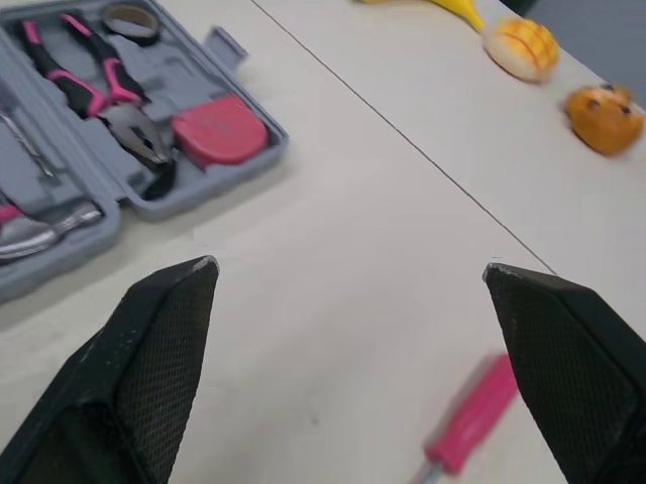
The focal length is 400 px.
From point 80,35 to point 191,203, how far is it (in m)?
0.163

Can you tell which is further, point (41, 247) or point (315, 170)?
point (315, 170)

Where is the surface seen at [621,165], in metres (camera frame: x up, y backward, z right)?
(0.090, -0.449, 0.339)

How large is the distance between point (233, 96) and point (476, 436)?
27.1 cm

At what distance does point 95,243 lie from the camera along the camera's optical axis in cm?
20.9

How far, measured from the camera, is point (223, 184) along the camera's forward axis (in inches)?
10.05

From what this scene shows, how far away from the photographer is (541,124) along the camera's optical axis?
445 millimetres

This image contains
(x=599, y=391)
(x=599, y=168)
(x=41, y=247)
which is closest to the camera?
(x=599, y=391)

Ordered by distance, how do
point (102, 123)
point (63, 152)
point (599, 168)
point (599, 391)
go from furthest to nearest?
1. point (599, 168)
2. point (102, 123)
3. point (63, 152)
4. point (599, 391)

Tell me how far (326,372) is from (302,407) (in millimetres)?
24

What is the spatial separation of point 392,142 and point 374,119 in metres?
0.029

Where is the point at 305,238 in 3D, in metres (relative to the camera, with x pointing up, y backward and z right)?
(0.004, -0.265, -0.013)

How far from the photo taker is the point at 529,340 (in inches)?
3.25

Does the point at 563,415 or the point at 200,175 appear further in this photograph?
the point at 200,175

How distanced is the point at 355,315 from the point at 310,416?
0.066 m

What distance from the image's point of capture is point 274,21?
0.385 meters

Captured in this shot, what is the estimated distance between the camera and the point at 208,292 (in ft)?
0.311

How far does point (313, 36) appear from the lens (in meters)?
0.391

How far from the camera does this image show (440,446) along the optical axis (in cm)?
21.0

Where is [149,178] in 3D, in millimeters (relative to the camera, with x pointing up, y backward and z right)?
(41, -246, -109)

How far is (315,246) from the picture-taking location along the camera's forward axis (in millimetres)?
264

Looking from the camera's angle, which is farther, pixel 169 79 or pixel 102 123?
pixel 169 79

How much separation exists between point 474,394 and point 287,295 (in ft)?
0.407
